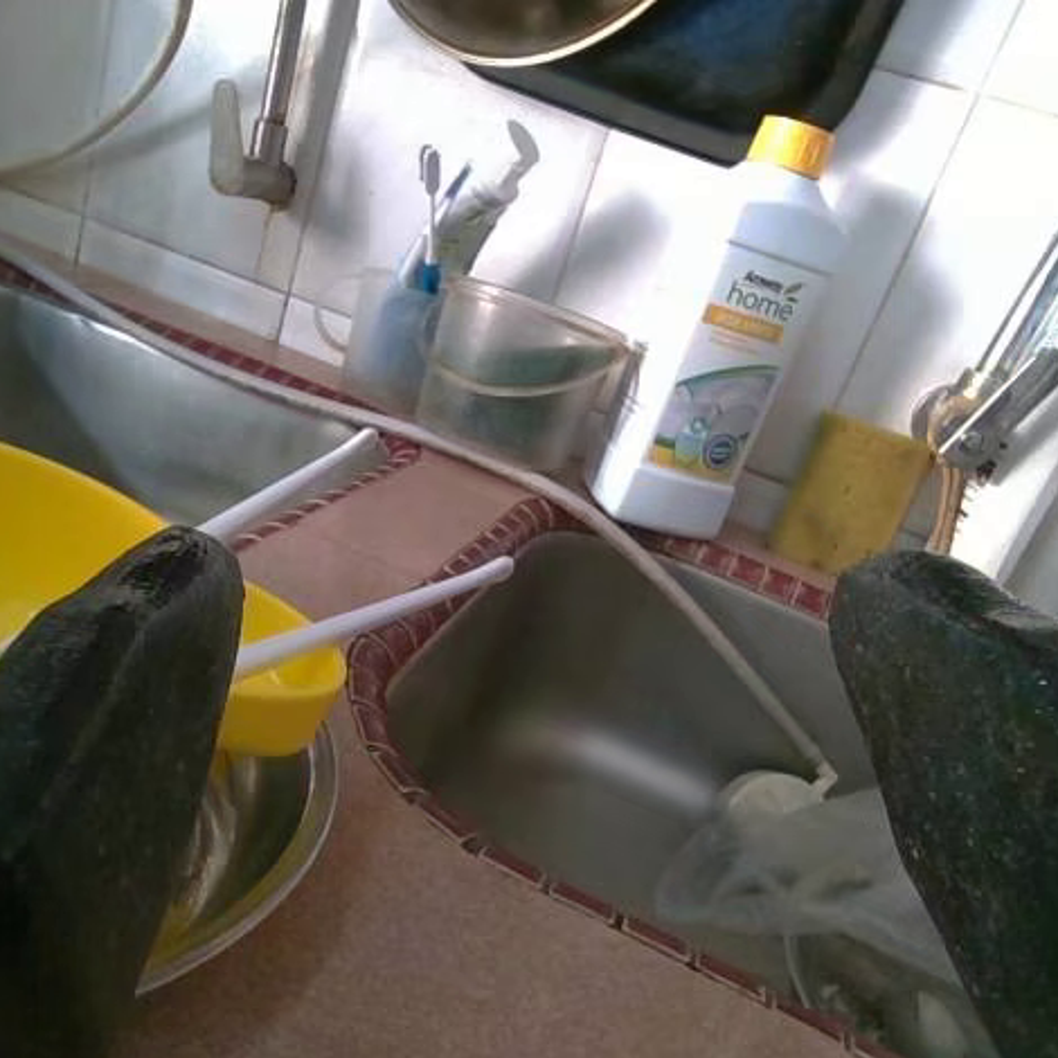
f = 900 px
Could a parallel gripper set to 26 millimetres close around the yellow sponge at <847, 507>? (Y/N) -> N
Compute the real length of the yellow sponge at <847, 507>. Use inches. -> roughly 3.6 inches
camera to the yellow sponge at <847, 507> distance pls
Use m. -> roughly 0.543 metres
